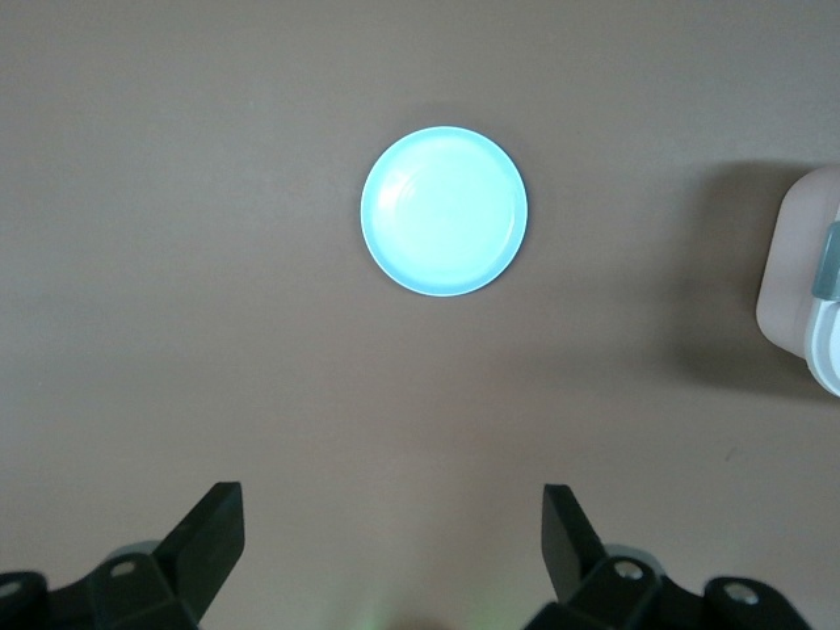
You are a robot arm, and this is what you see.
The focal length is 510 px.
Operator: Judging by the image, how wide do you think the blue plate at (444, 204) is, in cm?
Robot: I'd estimate 18.5 cm.
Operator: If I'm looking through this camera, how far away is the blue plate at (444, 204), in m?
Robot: Close to 0.574 m.
